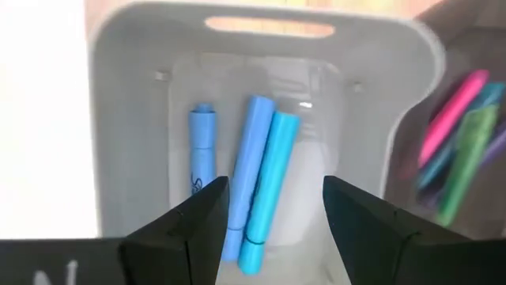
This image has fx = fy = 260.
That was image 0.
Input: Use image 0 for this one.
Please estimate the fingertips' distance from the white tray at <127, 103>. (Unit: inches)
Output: 3.2 in
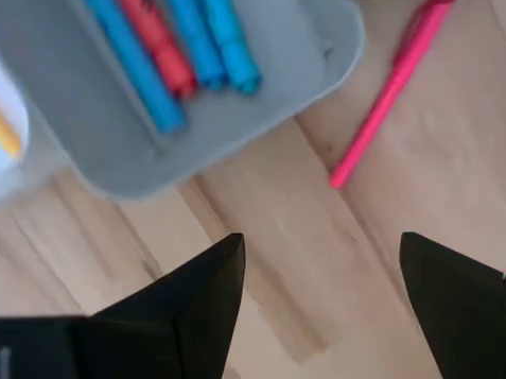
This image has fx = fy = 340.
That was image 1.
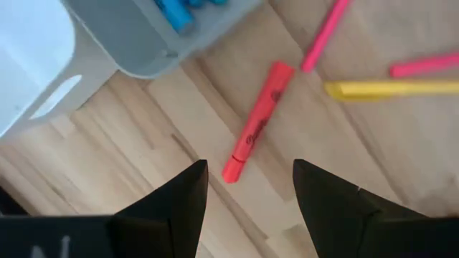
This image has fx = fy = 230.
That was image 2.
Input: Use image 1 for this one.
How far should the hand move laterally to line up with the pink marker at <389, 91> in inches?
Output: Right by 1.9 in
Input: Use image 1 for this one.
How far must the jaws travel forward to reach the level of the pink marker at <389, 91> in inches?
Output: 4.8 in
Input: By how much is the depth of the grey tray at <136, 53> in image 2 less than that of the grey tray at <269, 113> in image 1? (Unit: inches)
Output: 2.5 in
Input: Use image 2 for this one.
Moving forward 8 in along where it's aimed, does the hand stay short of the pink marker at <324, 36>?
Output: Nope
